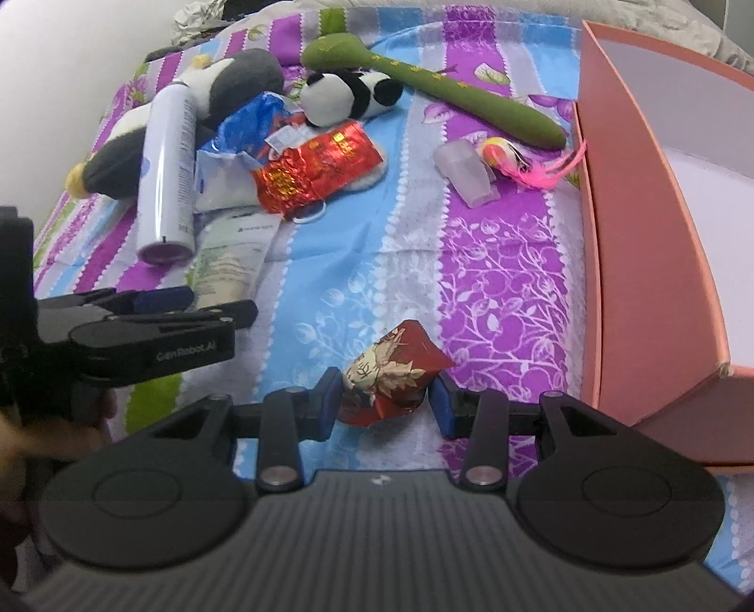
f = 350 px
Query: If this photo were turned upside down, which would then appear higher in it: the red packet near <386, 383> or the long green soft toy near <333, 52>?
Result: The red packet
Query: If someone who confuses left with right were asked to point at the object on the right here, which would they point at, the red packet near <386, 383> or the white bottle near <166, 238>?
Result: The white bottle
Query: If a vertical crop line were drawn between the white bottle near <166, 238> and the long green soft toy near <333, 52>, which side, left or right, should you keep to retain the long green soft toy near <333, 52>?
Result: Right
